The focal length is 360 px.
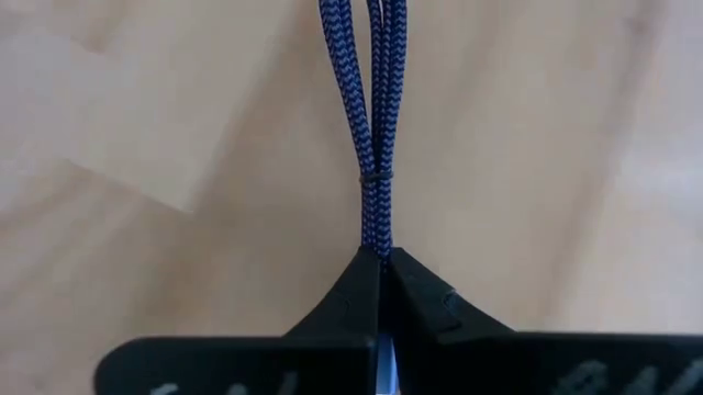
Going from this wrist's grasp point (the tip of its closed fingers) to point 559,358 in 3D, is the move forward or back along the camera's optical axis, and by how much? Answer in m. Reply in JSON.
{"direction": "back", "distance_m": 0.074}

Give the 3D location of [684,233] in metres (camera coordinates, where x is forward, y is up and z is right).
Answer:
(0.146, -0.014, 0.140)

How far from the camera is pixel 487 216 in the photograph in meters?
0.128

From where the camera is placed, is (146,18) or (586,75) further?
(586,75)

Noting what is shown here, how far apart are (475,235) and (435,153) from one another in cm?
3.3

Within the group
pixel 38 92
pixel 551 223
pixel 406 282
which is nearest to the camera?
pixel 406 282

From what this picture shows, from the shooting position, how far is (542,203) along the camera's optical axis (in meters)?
0.133

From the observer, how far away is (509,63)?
13.4 cm

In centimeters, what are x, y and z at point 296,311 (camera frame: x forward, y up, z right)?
(11.2, -3.5, -1.7)

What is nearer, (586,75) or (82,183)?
(82,183)

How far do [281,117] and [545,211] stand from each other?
102 mm

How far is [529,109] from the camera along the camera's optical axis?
0.441ft

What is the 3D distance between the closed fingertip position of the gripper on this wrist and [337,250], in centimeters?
1.6

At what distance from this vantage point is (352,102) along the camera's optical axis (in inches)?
3.75

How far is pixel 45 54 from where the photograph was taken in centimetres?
10.2

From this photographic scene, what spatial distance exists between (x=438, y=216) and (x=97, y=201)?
4.21 inches

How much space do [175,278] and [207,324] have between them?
1.7 centimetres

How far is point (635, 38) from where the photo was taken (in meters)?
0.147

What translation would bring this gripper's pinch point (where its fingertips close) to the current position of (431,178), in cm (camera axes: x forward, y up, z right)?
(1.5, 2.6, 1.8)

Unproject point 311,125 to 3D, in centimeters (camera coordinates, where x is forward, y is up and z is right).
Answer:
(11.7, 2.4, -1.2)

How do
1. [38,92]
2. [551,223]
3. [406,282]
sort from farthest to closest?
[551,223] → [38,92] → [406,282]

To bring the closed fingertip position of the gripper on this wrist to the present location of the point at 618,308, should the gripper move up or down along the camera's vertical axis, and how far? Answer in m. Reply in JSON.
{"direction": "down", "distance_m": 0.024}

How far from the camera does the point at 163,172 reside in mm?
106

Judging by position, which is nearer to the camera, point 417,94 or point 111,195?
point 111,195

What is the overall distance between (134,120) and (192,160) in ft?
0.067

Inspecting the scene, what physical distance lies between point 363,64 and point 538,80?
0.071 metres

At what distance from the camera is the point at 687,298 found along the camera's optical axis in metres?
0.145
